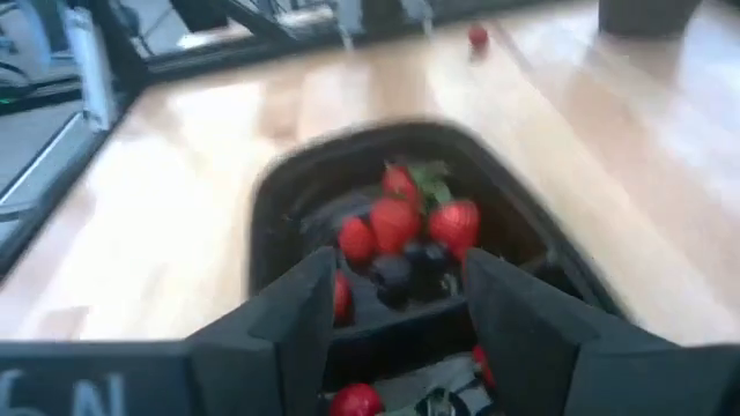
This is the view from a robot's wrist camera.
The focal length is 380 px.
Please tell me the depth of point column 530, row 127 as seen from the camera. In centimetres, please. Tell me briefly.

Depth: 32.0 cm.

please estimate depth for point column 209, row 132
In centimetres, please. Tell me briefly.

41.2 cm or so.

Tell me how far into the scene point column 666, row 264 sits, measured from the camera. In centimetres, please. Tell me briefly.

Roughly 21.1 cm.

Of point column 550, row 141 and point column 533, row 264, which sits deeper in the scene? Tell me briefly.

That's point column 550, row 141.

